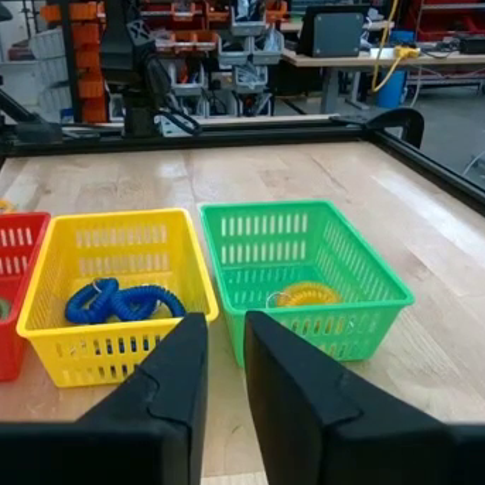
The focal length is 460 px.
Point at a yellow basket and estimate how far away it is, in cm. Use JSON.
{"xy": [136, 248], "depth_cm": 38.0}
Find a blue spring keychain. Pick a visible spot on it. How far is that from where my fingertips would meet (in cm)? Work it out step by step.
Where the fingertips would meet: at (224, 331), depth ~ 10.9 cm
Blue spring keychain: at (133, 303), depth ~ 32.3 cm
Ahead = object depth - fingertip depth = 32.3 - 10.9 = 21.4 cm
Right of the fingertips ~ -4.3 cm
Down from the fingertips ~ 1.7 cm
Distance = sqrt(ahead**2 + right**2 + down**2) = sqrt(21.4**2 + (-4.3)**2 + 1.7**2) = 21.9 cm
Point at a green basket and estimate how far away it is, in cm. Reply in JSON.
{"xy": [280, 242], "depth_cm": 39.0}
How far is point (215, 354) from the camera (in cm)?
30.7
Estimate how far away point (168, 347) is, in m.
0.084
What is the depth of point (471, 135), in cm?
336.0
